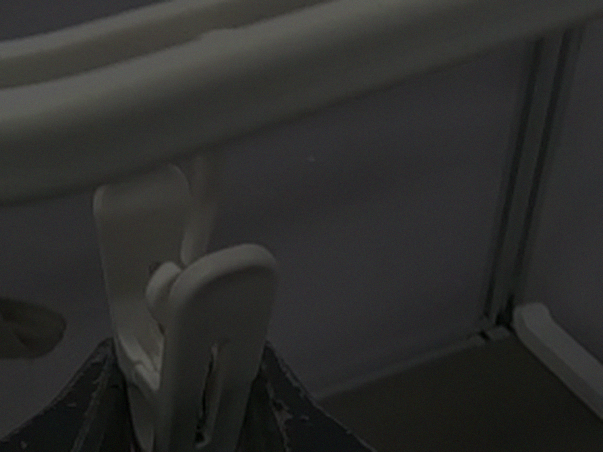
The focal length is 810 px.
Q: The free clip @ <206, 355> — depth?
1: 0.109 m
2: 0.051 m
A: 1
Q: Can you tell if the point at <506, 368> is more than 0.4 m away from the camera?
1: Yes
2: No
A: 1
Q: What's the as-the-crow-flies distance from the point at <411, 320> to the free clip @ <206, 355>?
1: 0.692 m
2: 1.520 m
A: 1
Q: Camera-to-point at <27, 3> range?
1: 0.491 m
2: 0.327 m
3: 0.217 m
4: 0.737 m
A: 1
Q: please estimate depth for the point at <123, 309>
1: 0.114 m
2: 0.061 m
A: 1
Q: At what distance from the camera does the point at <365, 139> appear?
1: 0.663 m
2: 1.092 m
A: 1
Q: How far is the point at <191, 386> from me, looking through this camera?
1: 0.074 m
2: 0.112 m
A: 2
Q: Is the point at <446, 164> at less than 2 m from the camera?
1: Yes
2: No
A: 1
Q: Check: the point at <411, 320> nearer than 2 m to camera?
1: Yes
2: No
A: 1
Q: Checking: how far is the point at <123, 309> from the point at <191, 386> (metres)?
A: 0.015 m
